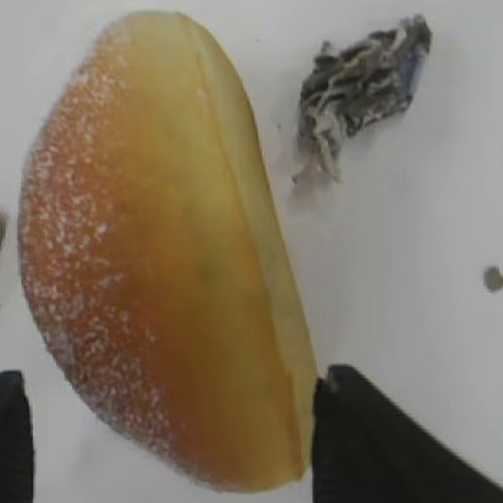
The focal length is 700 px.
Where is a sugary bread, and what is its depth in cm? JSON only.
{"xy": [159, 241], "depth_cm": 14.7}
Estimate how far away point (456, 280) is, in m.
0.198
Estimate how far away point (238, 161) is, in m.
0.159
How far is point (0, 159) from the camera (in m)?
0.208
